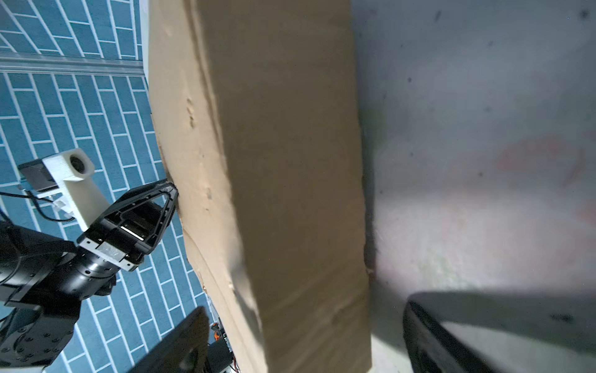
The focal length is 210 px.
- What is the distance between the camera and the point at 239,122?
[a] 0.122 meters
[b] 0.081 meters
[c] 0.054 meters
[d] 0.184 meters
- c
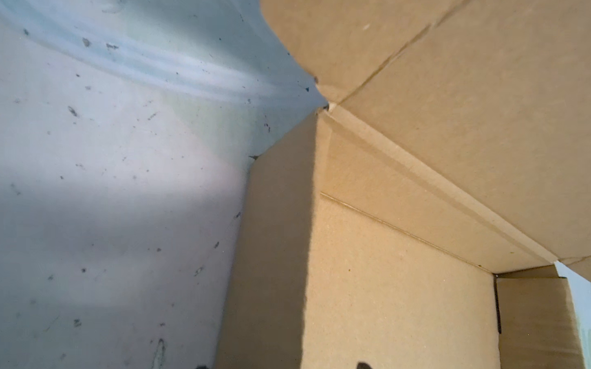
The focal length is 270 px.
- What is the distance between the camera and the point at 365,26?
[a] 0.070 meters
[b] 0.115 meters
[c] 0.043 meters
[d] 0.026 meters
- a
